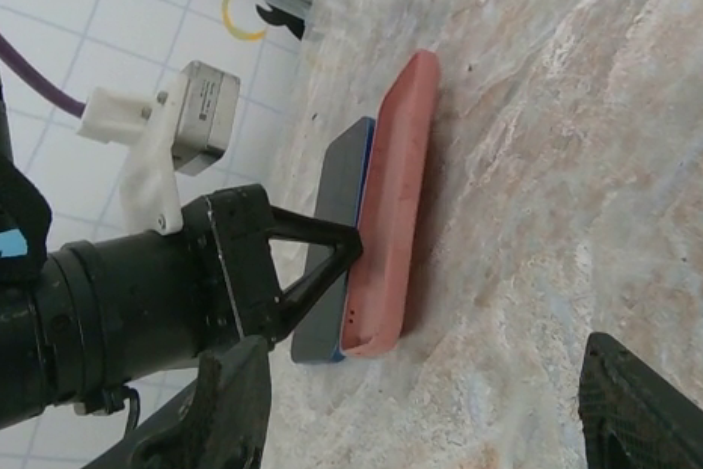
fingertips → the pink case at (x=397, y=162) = 20 cm
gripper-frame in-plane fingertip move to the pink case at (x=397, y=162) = 1 cm to the left, 6 cm down
